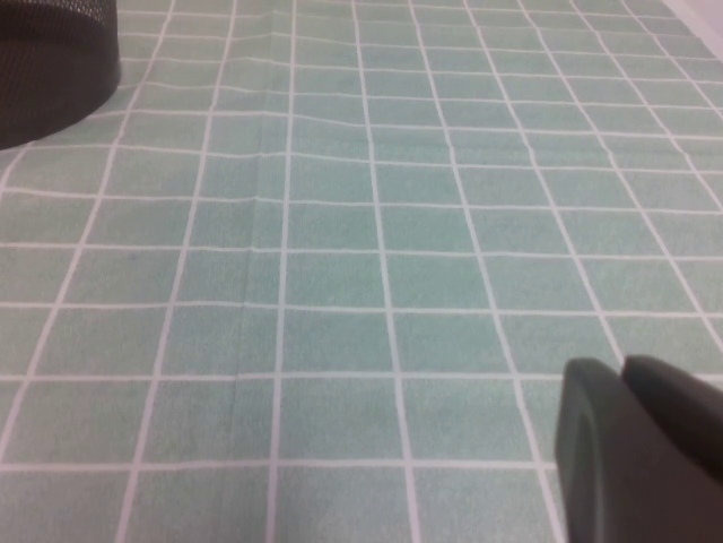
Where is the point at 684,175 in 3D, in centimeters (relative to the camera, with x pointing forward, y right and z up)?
(49.8, 23.4, 8.0)

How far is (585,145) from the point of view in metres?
0.52

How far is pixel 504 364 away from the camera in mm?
337

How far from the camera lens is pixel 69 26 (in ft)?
1.57

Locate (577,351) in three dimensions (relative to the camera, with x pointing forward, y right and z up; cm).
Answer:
(34.9, 11.1, -3.3)

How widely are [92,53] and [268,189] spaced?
0.18m

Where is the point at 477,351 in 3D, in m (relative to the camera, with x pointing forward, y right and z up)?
(0.342, 0.059, -0.032)

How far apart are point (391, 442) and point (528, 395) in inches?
2.89

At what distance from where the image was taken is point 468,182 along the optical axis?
46.6 cm

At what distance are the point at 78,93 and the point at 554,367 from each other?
14.61 inches

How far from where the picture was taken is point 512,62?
633 millimetres

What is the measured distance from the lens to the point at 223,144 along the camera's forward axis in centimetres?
48.1

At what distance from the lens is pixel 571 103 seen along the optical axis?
578 millimetres

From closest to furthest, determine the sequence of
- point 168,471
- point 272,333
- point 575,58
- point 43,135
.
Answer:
point 168,471 → point 272,333 → point 43,135 → point 575,58

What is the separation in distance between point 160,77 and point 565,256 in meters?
0.35

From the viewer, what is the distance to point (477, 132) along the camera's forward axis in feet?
1.72

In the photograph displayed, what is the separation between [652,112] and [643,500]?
583 millimetres

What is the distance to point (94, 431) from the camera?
28.4 centimetres

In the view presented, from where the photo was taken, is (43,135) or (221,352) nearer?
(221,352)

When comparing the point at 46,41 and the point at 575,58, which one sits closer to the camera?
the point at 46,41

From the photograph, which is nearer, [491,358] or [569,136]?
[491,358]

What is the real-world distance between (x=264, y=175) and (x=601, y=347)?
0.24 m

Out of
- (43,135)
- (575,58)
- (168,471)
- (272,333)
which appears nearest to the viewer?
(168,471)
